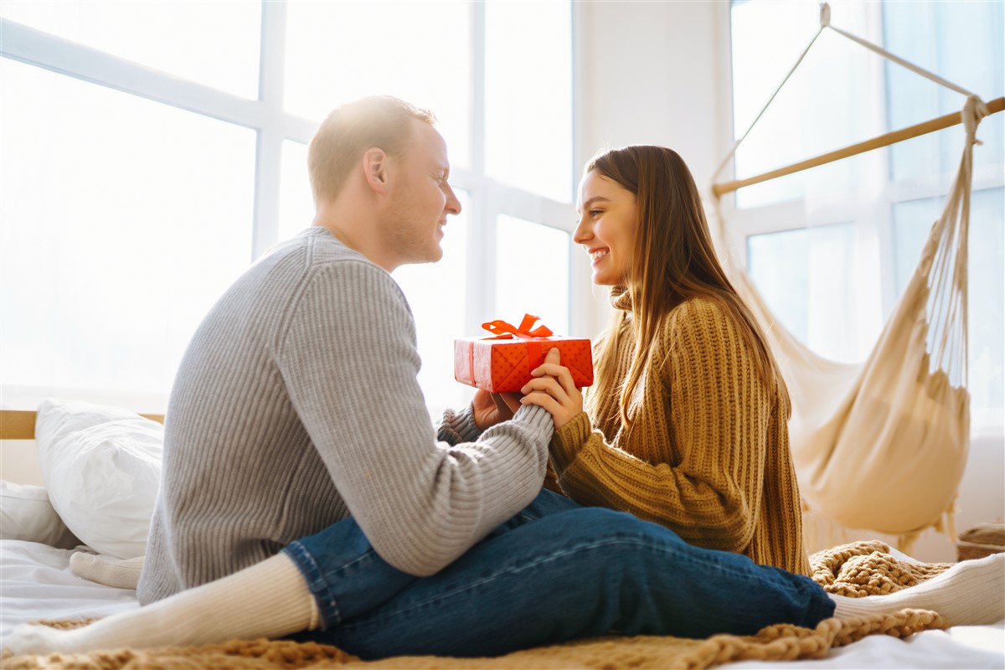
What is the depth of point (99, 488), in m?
1.25
